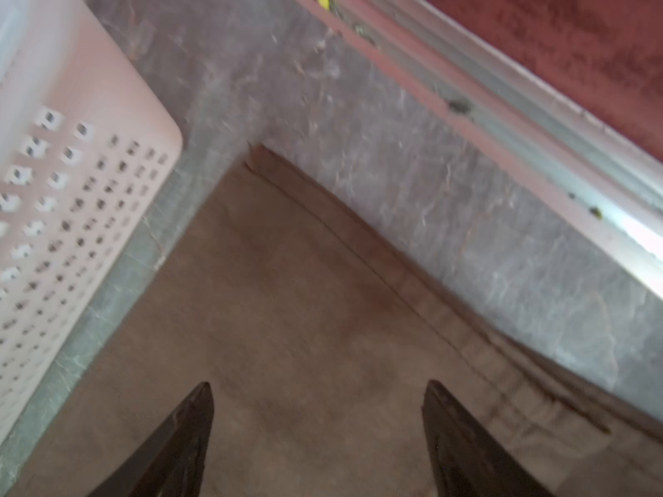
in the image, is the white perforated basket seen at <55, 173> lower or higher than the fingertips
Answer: higher
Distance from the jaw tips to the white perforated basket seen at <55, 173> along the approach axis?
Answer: roughly 0.072 m
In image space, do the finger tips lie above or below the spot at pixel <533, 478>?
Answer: above
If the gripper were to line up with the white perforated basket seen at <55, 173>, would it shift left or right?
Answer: left
